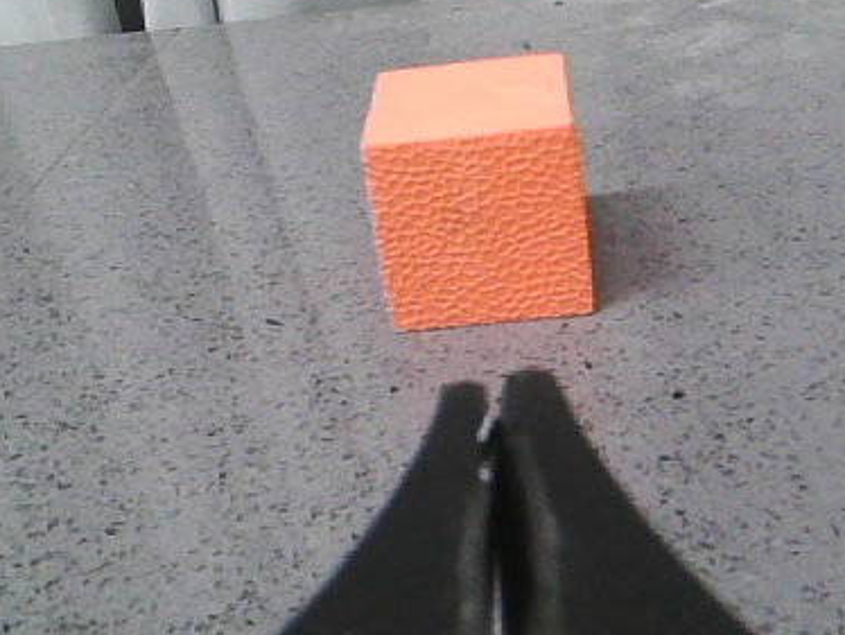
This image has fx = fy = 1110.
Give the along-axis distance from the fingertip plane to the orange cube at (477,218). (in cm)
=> 18.5
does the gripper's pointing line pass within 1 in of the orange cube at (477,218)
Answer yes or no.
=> No
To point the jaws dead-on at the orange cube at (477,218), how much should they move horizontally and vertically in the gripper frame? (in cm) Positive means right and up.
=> [-0.9, -5.3]
